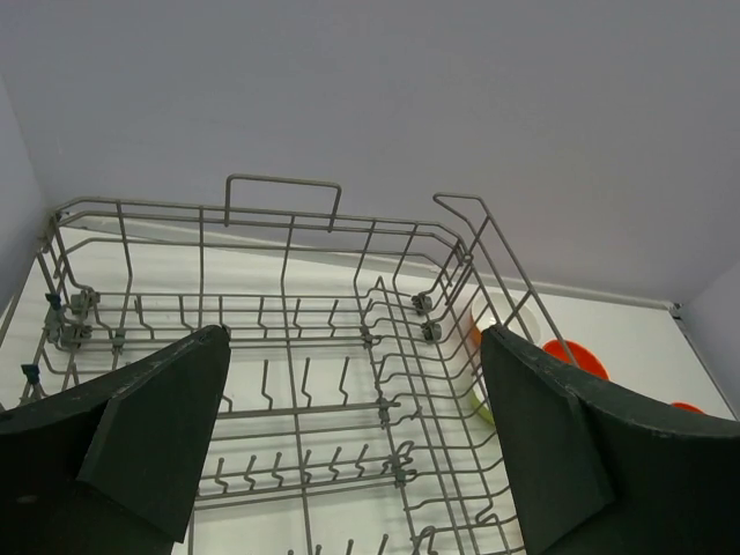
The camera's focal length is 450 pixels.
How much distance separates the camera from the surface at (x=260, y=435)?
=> 49.5 cm
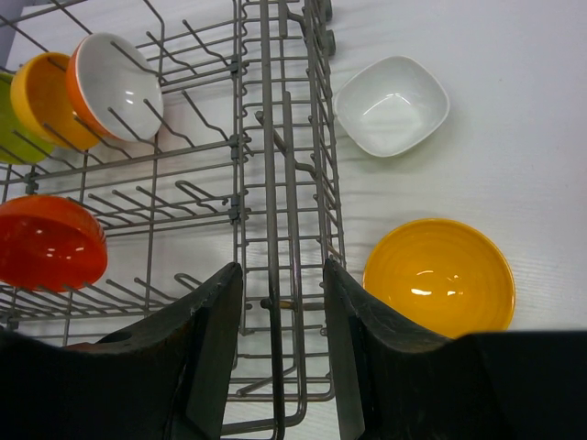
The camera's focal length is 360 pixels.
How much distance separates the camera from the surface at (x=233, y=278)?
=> 12.5 cm
